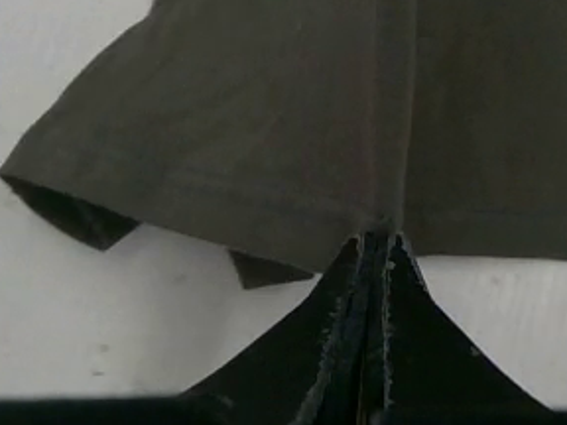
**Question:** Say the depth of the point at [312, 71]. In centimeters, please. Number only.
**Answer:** 25.5

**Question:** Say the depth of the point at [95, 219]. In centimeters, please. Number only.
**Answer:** 26.4

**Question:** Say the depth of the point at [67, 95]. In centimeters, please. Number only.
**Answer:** 26.7

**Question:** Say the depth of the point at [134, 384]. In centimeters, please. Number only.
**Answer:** 26.2

